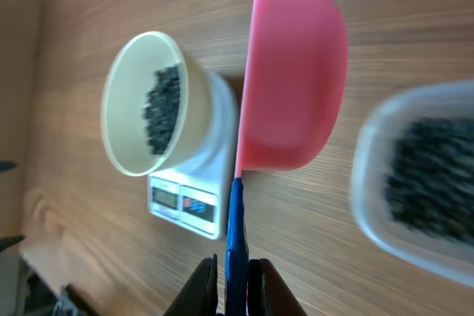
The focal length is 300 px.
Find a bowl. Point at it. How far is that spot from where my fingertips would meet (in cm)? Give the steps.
Where the fingertips would meet: at (237, 273), depth ≈ 9.5 cm
Bowl: at (152, 53), depth ≈ 37.6 cm
Forward = object depth − fingertip depth = 37.6 − 9.5 = 28.1 cm
Right of the fingertips ≈ -10.8 cm
Down from the fingertips ≈ -17.6 cm
Straight-line distance = √(forward² + right² + down²) = √(28.1² + (-10.8)² + (-17.6)²) = 34.9 cm
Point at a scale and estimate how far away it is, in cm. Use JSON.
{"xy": [188, 188], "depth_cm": 40.5}
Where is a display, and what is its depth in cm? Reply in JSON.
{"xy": [166, 198], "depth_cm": 44.1}
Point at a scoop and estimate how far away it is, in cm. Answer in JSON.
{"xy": [296, 59], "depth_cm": 10.7}
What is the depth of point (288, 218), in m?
0.332
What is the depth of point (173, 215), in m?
0.433
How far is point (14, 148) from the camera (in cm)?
89.7
